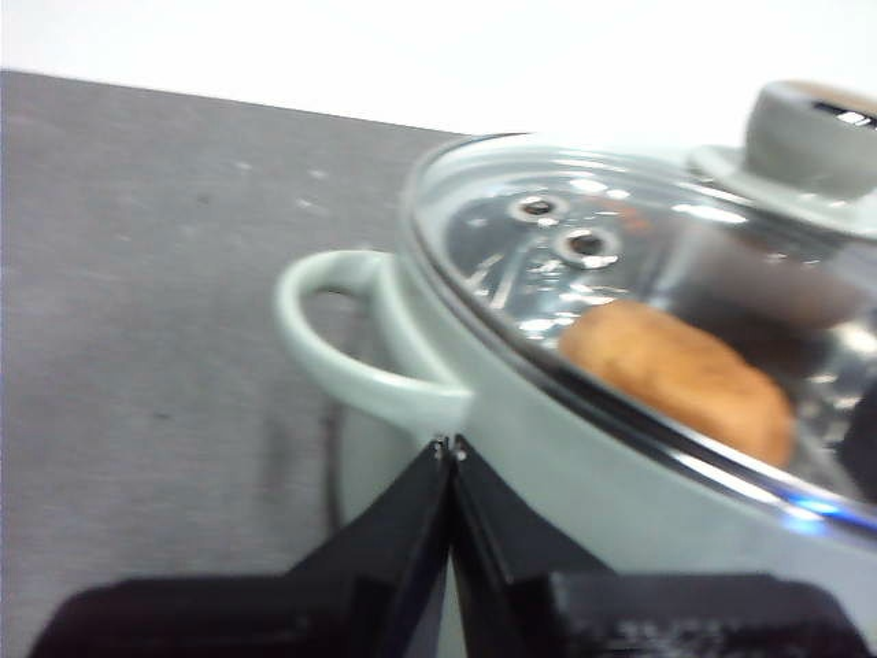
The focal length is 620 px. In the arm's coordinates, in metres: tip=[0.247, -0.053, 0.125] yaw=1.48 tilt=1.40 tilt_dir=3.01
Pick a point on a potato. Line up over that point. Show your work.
Potato: pixel (681, 383)
Spot straight below the gripper: below the image
Error right in the image ≈ 0.087 m
Error up in the image ≈ 0.078 m
Image right, in the arm's axes = (cos(yaw), sin(yaw)) = (cos(1.48), sin(1.48)) = (0.091, 0.996)
Image up, in the arm's axes = (-sin(yaw), cos(yaw)) = (-0.996, 0.091)
Move = error right × image right + error up × image up = 0.087 × (0.091, 0.996) + 0.078 × (-0.996, 0.091) = (-0.070, 0.094) m
Goal = tip + move = (0.247, -0.053) + (-0.070, 0.094) = (0.177, 0.041) m
Distance to move = √((-0.070)² + 0.094²) = 0.117 m
Already lined up (within 0.02 m)? 0.117 ≥ 0.02, so no
